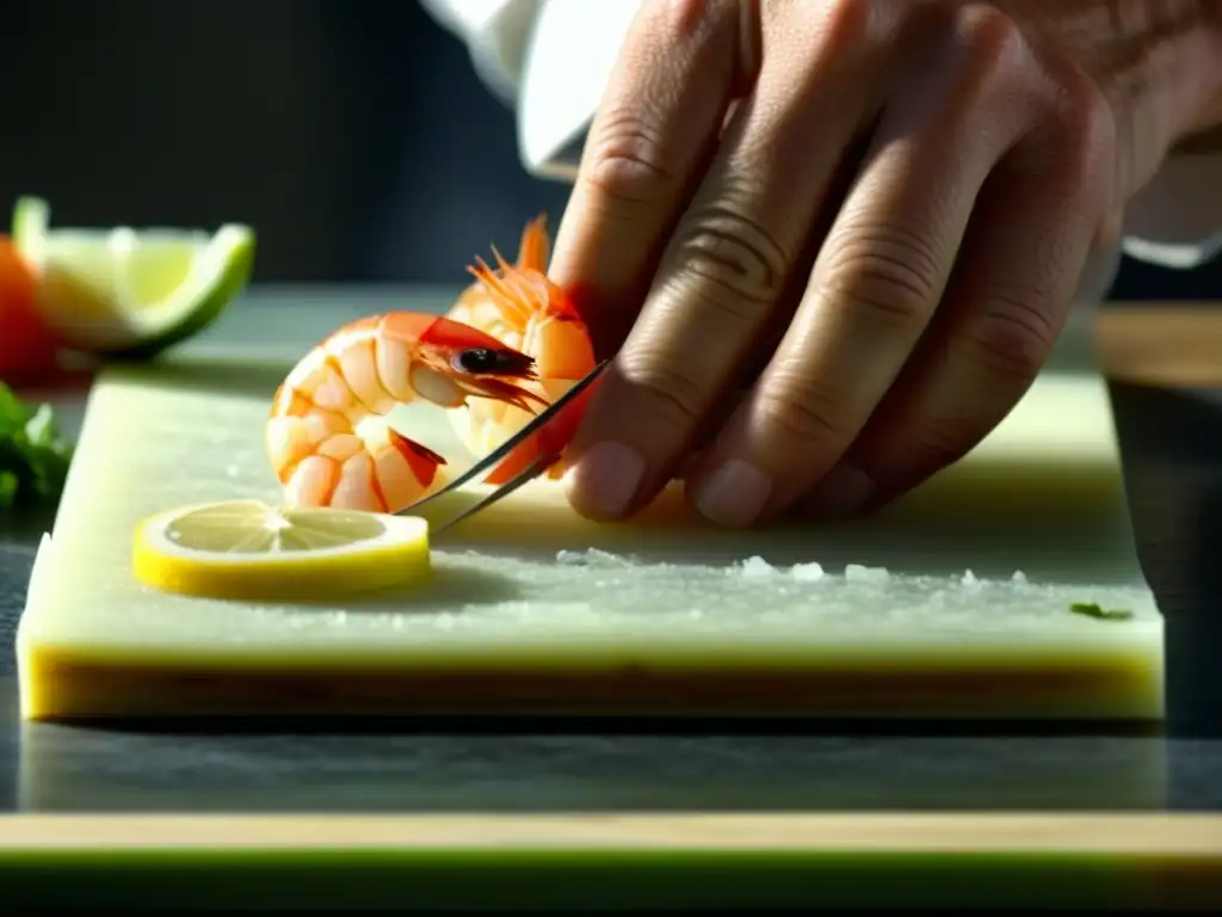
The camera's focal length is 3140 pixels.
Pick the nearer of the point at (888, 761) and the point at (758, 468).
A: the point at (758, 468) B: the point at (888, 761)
B
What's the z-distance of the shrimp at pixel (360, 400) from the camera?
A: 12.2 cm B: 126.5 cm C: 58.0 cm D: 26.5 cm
C
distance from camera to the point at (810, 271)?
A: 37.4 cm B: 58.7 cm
B
